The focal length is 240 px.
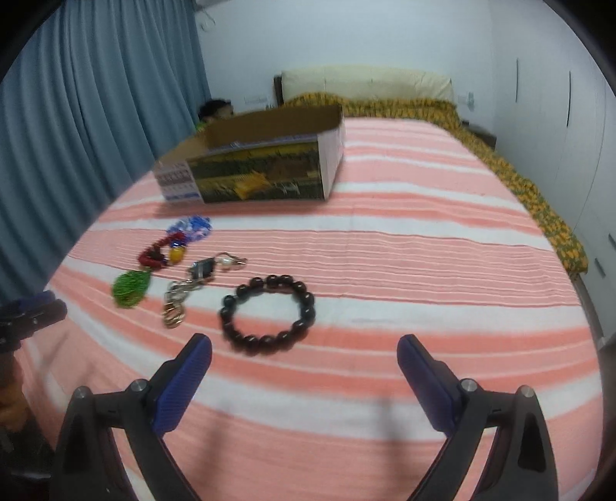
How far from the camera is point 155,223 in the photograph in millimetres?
323

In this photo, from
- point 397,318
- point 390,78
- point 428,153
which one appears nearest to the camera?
point 397,318

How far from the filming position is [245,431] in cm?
12.1

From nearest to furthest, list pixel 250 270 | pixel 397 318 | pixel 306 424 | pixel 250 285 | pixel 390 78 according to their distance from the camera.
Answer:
pixel 306 424
pixel 397 318
pixel 250 285
pixel 250 270
pixel 390 78

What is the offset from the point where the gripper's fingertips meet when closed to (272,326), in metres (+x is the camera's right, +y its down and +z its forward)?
(-0.025, 0.009, 0.047)

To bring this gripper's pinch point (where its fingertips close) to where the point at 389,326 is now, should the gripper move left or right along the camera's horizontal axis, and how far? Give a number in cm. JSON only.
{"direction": "right", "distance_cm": 6.2}

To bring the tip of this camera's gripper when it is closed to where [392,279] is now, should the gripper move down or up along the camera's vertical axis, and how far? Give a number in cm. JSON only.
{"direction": "up", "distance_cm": 2.5}

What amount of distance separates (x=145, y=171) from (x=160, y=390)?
6.109 ft

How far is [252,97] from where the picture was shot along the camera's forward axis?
80.50 inches

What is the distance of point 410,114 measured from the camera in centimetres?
152.4

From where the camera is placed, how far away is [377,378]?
13.7 cm

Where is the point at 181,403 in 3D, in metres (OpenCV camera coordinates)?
(-0.047, 0.053, 0.072)

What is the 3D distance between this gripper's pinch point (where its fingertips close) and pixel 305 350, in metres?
0.04

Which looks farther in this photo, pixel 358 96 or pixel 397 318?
pixel 358 96

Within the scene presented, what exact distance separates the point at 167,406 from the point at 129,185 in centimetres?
174.0

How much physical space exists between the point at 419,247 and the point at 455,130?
1.99m

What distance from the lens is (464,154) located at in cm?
37.0

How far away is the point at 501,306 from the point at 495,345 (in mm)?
39

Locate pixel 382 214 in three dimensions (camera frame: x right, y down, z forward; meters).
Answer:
(0.090, -0.059, 0.253)

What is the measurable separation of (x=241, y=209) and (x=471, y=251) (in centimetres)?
28.1

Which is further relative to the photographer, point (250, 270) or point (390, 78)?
point (390, 78)

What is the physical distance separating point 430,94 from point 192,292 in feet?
8.02

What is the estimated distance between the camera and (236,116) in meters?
0.39

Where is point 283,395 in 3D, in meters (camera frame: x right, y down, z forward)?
(-0.013, 0.084, 0.138)

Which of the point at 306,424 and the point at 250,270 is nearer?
the point at 306,424

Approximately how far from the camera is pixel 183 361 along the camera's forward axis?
8.2 cm

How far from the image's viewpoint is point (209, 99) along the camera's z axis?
79.37 inches
